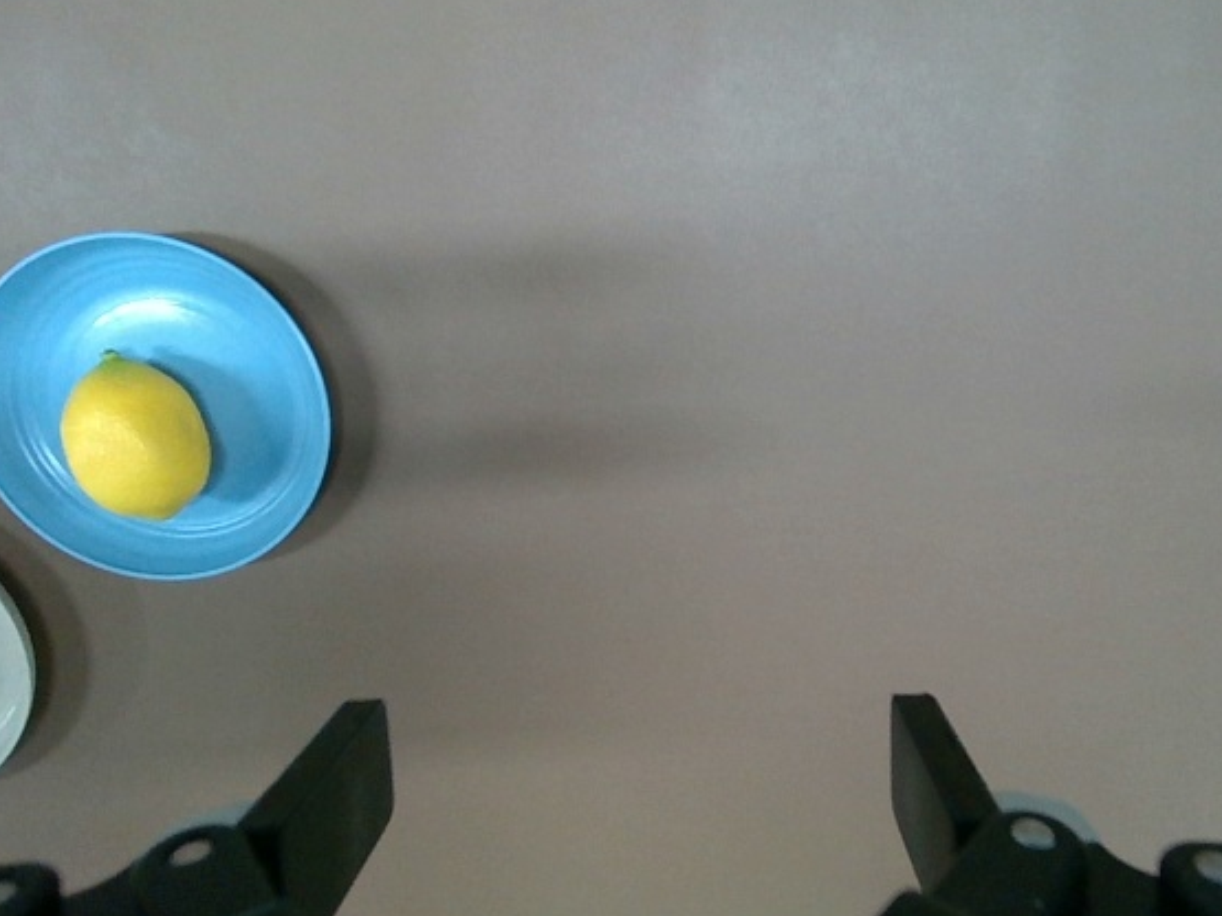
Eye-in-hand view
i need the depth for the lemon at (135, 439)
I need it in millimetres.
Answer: 432
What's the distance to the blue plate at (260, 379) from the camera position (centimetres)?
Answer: 48.0
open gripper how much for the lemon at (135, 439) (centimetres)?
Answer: 8.1
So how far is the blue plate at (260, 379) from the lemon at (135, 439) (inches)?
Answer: 2.8
